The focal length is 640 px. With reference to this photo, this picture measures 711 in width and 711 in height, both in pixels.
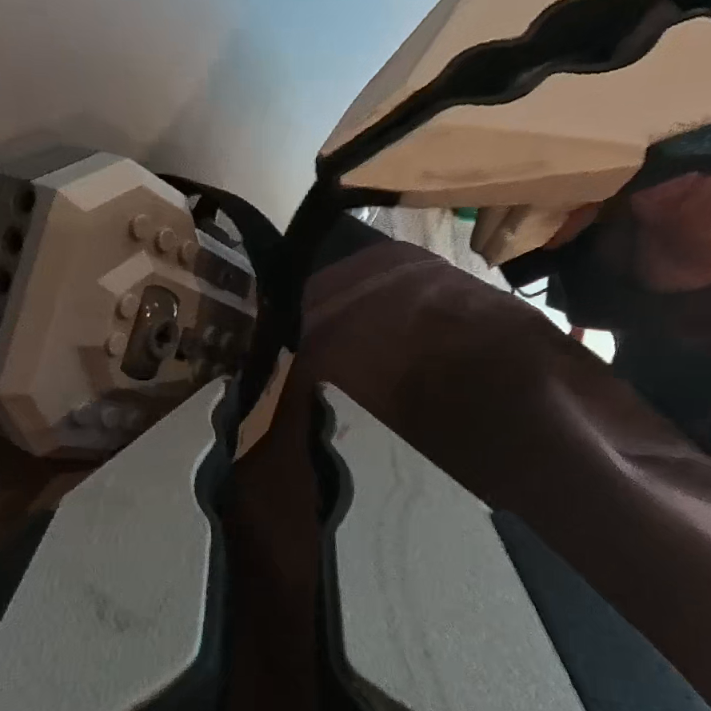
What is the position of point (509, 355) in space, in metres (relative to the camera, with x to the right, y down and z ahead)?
(0.057, 0.004, 0.259)

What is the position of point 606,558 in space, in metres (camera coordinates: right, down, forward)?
(0.072, 0.062, 0.191)

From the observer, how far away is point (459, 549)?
0.09 metres

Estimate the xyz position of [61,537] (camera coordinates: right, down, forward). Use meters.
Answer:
(-0.041, 0.026, 0.083)

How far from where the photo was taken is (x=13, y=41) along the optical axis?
0.14 metres

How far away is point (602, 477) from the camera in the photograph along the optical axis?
211mm

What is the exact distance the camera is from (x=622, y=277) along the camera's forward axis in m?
0.28

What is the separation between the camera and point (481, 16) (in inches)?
6.11

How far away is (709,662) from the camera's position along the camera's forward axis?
0.543ft

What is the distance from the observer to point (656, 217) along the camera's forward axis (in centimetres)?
22.9

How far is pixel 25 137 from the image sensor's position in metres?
0.14

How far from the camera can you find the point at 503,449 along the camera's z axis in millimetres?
226
